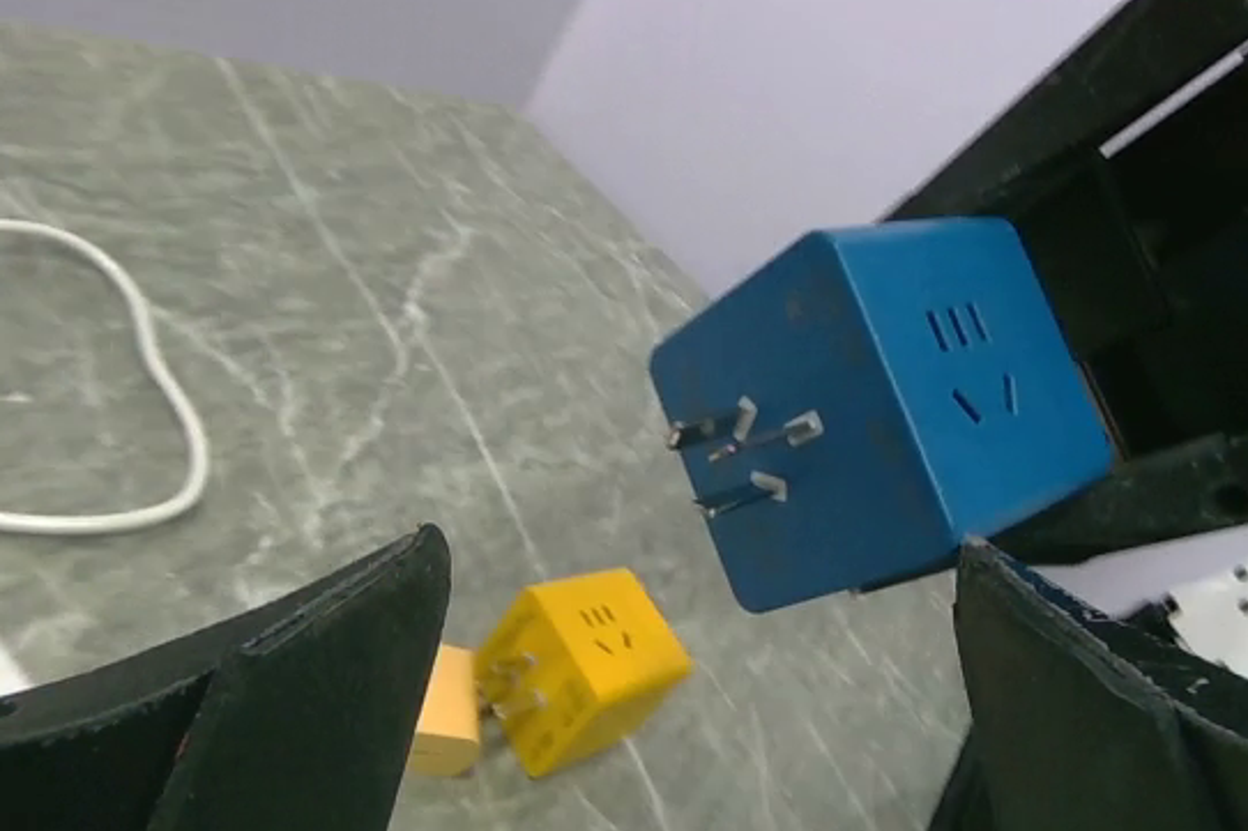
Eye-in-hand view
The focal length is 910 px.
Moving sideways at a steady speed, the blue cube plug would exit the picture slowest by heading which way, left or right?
left
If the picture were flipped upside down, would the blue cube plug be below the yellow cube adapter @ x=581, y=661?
yes
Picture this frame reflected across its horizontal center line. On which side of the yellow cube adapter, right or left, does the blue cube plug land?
right
